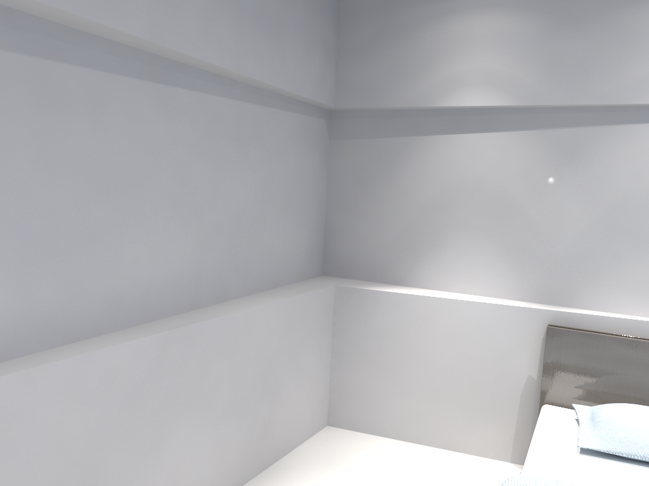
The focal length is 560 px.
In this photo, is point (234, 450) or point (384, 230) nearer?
point (234, 450)

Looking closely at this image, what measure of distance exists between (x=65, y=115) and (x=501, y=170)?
231 centimetres

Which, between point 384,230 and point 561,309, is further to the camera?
point 384,230

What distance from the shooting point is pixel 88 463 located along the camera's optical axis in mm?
1968

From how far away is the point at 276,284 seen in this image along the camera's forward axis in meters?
3.27

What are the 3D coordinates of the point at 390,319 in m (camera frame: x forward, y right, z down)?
(3.35, 0.39, 0.46)

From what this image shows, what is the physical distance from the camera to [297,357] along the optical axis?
10.3 feet

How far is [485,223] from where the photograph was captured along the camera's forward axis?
3294mm

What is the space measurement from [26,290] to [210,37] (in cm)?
125

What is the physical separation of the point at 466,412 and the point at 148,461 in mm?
1826

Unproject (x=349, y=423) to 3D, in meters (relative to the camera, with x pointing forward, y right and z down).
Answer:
(3.49, 0.16, 1.12)

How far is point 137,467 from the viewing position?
2173 mm

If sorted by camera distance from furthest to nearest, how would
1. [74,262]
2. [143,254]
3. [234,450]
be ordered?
[234,450], [143,254], [74,262]

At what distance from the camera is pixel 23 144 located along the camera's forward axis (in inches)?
70.2

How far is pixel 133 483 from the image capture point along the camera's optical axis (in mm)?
2161

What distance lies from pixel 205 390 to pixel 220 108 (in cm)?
130

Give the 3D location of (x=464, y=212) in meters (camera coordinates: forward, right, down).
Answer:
(3.34, 0.83, -0.18)

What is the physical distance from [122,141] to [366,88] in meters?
1.76

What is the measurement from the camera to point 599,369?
2.87 meters

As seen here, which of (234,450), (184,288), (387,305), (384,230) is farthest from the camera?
(384,230)

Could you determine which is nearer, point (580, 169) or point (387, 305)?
point (580, 169)

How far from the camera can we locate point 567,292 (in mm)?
3120

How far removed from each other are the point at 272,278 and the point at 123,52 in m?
1.51
